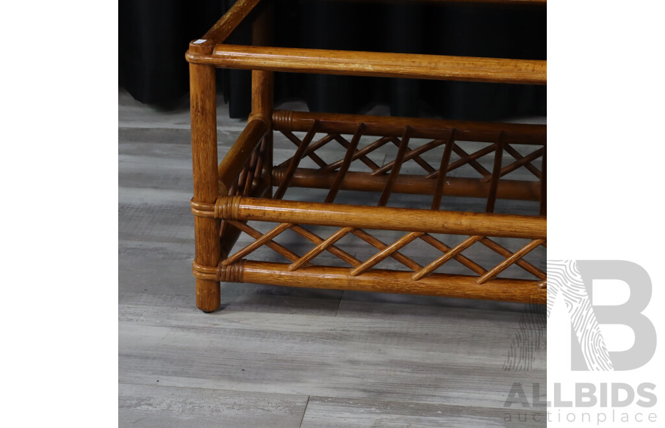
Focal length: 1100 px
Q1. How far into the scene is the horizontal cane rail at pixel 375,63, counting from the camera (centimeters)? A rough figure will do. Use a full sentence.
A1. From where the picture was taken, the horizontal cane rail at pixel 375,63 is about 180 centimeters away.

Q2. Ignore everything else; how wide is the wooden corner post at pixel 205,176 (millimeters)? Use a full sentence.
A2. The wooden corner post at pixel 205,176 measures 39 millimeters across.

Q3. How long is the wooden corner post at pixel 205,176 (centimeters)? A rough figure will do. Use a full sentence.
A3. The true length of the wooden corner post at pixel 205,176, not its pixel size, is 43 centimeters.

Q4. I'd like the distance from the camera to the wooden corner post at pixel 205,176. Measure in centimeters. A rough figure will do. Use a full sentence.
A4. The z-distance from the camera to the wooden corner post at pixel 205,176 is 193 centimeters.

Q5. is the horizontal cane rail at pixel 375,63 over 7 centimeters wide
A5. nope

